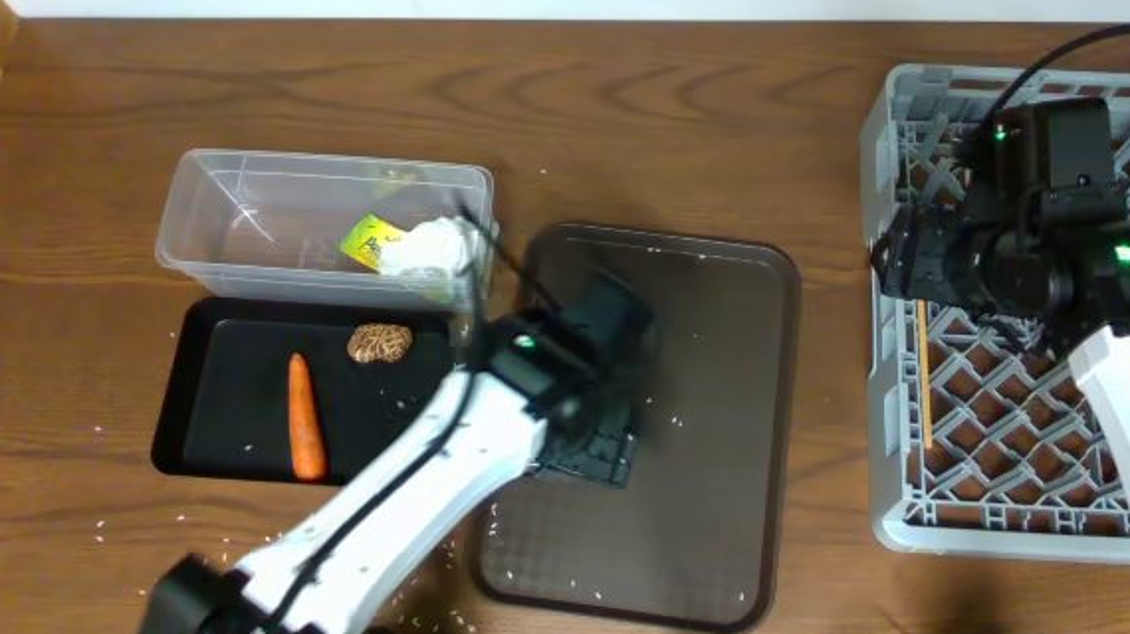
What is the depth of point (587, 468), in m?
0.71
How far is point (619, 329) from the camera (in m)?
0.63
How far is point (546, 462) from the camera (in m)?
0.71
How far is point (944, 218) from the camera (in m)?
0.64
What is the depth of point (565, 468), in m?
0.71
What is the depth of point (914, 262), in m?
0.64
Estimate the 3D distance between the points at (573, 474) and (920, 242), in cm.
31.4
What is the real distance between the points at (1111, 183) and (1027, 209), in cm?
4.7
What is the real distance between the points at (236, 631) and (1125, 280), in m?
0.48
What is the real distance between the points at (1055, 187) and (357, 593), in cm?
43.6
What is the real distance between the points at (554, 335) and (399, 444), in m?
0.15
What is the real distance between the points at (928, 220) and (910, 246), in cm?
2.7
